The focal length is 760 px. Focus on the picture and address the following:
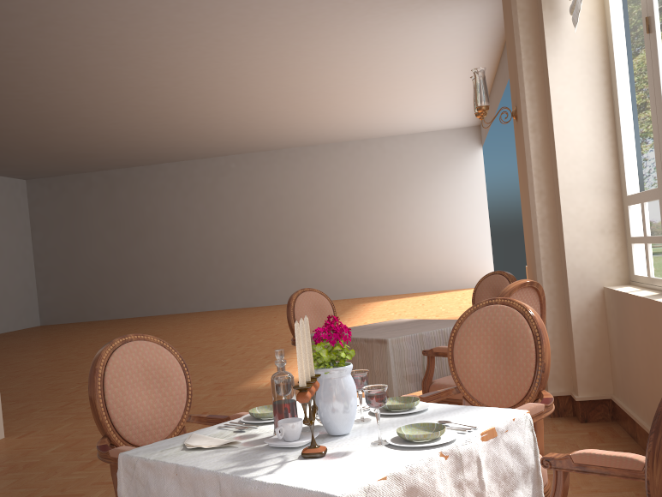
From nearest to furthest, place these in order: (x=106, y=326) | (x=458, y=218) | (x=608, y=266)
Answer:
1. (x=608, y=266)
2. (x=106, y=326)
3. (x=458, y=218)

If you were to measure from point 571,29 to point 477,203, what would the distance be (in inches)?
575

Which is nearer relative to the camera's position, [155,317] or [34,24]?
[34,24]

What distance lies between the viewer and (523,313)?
2602mm

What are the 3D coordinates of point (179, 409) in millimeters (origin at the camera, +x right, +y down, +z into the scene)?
(-533, 564, 2653)

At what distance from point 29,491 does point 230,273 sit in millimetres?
15765

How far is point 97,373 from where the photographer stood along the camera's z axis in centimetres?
247

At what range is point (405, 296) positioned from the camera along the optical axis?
721 inches

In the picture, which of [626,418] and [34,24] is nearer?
[626,418]

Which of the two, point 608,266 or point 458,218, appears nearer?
point 608,266

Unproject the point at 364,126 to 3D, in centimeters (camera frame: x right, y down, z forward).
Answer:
(76, -278, 1737)

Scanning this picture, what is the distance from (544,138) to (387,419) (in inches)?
123

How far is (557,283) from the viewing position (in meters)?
4.71

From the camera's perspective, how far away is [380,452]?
1731 mm

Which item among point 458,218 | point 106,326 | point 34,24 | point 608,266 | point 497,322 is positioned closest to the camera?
point 497,322

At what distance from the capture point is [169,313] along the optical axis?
66.1ft

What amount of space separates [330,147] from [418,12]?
10.2 m

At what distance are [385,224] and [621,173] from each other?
14.8 m

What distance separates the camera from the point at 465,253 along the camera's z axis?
19.0m

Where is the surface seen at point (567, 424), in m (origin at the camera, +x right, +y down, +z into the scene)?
(1.41, 1.05, 4.52)

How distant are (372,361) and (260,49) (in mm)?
7142

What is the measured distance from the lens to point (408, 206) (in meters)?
19.2

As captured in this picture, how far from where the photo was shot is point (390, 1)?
8853 millimetres
